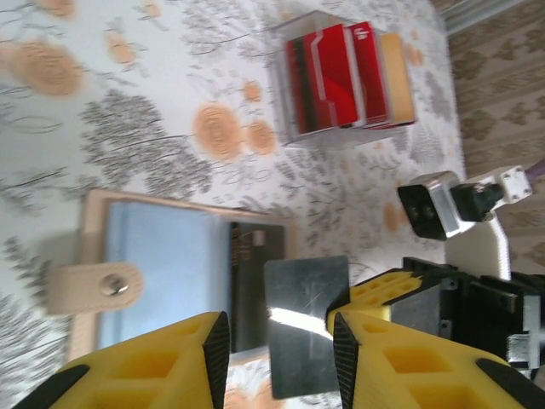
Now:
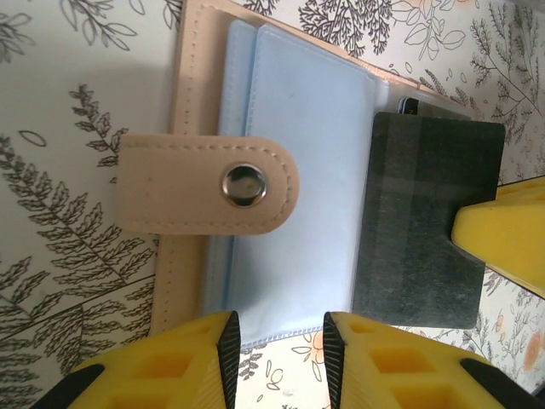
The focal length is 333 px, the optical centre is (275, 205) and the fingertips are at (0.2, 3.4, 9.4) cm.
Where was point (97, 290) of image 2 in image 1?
[13, 354]
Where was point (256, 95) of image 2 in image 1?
[128, 237]
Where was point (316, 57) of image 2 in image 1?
[166, 211]
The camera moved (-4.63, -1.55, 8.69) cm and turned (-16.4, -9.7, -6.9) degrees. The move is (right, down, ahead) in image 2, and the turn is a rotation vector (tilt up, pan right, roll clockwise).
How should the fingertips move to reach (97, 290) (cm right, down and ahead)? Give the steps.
Same point in image 1: (13, 354)
Lens distortion: small
With the camera's turn undone = (13, 354) rotated by (16.4, 9.7, 6.9) degrees = (99, 217)
Shift in y = 217 - 290 = -73 px
Pixels from centre = 217 - 205 = 12 px
Depth = (focal length * move down - pixels from centre * move ahead) / shift = (333 * (-1.55) - 12 * 8.69) / (-73) = (-516.15 - 104.28) / (-73) = -620.43 / (-73) = 8.5 cm
Right of the camera = (x - centre x) * depth / focal length = (97 - 275) * 8.5 / 333 = -4.5 cm
Down from the camera = (y - centre y) * depth / focal length = (290 - 205) * 8.5 / 333 = 2.2 cm
Offset = (right, down, depth) - fingertips = (-4.5, 2.2, 8.5) - (0.2, 3.4, 9.4) = (-4.7, -1.2, -0.9) cm
If I closed now, would that point be between the fingertips? maybe
